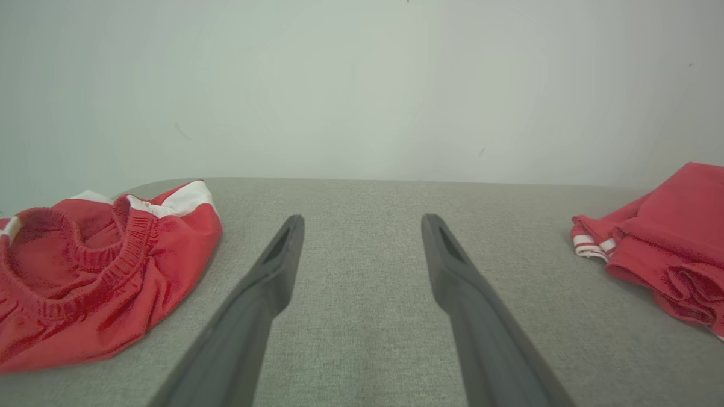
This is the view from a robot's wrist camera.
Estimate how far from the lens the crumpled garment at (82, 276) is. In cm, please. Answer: 19.6
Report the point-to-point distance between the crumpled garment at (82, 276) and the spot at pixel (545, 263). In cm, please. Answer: 37.4
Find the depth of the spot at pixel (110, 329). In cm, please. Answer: 17.3
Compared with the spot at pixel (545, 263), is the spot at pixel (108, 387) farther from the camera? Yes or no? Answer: no
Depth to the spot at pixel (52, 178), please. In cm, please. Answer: 55.5
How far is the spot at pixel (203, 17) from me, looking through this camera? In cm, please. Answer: 46.1
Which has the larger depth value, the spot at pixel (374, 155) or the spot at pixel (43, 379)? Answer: spot at pixel (374, 155)
